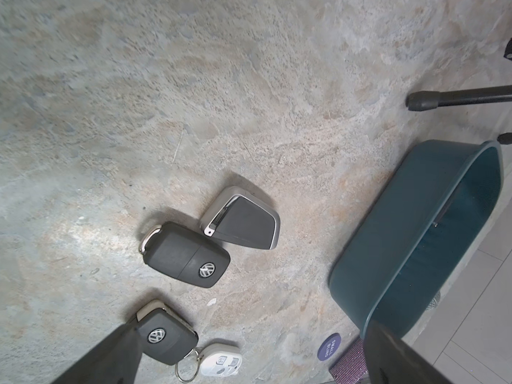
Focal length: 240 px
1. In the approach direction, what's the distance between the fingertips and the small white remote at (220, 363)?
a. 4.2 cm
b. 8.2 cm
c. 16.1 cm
b
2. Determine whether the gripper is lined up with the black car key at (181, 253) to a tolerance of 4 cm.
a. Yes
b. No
b
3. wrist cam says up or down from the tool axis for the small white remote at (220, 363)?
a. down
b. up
a
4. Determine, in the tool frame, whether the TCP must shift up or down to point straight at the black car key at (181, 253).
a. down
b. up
a
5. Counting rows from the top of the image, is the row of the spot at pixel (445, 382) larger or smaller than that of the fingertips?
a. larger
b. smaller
a
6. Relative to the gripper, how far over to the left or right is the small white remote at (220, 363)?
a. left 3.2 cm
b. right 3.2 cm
a
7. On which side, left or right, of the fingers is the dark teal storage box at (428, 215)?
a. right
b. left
a
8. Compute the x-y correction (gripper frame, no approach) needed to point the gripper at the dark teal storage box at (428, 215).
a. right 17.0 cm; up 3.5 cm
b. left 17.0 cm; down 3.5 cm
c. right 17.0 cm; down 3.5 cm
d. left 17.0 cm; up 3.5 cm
c
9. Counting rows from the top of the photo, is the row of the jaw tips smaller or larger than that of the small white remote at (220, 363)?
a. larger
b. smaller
b
